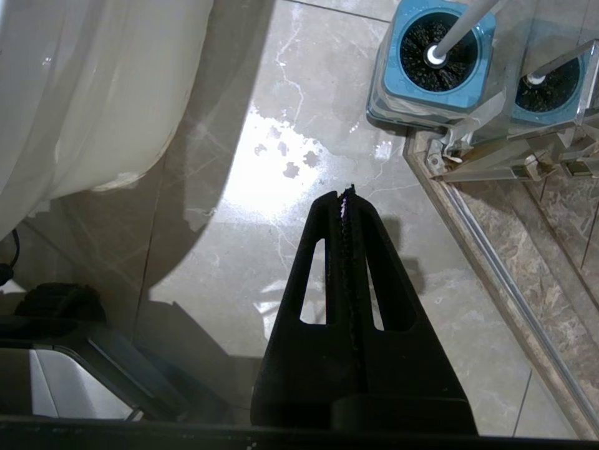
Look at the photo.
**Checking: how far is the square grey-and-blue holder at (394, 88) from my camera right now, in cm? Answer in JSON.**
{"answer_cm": 41.8}

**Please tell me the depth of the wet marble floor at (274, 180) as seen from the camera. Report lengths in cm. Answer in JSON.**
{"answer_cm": 58.2}

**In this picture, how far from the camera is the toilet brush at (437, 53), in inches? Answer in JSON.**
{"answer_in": 16.5}

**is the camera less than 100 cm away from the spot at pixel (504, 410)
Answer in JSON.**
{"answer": true}

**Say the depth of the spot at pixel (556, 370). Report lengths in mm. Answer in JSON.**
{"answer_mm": 575}

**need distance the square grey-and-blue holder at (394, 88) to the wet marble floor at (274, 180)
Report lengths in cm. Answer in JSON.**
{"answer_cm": 22.7}

